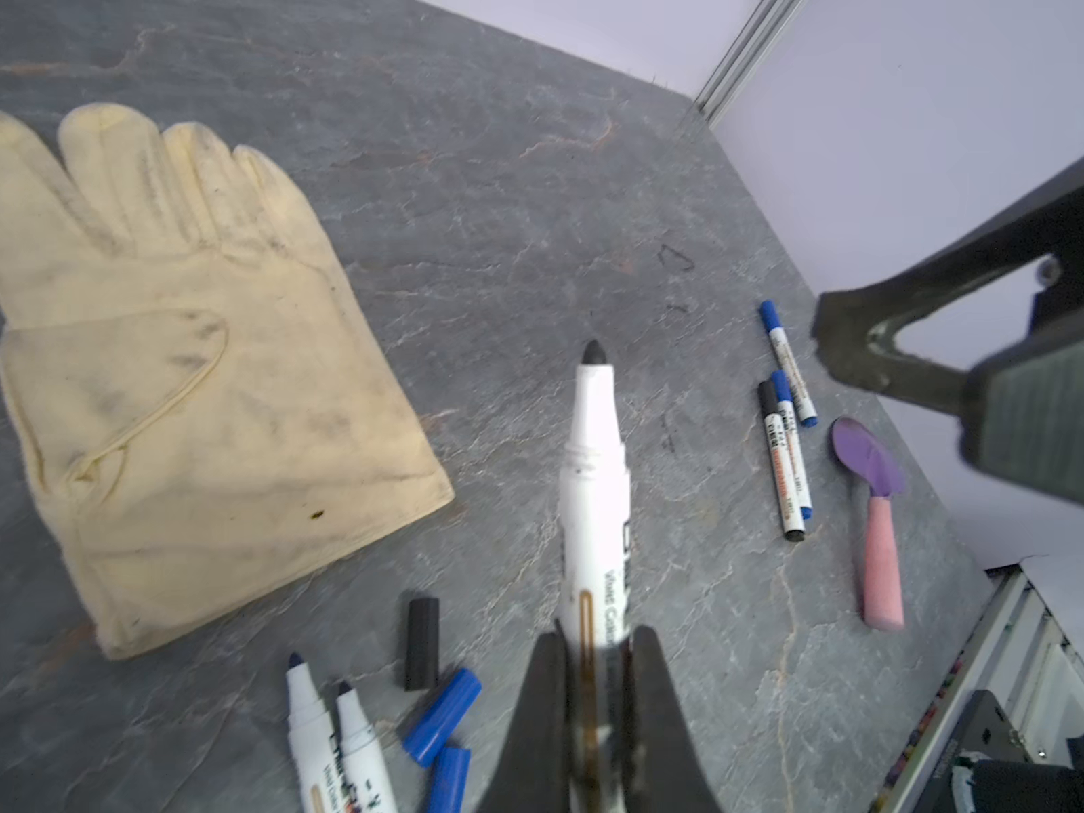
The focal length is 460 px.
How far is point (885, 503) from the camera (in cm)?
39.2
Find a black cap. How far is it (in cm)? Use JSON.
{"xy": [421, 619], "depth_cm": 20.2}
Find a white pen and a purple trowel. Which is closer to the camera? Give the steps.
White pen: pixel (597, 478), depth ≈ 8.0 cm
Purple trowel: pixel (859, 450), depth ≈ 43.3 cm
Depths: 8.0 < 43.3
Closer to the camera: white pen
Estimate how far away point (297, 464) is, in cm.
21.0
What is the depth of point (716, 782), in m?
0.24
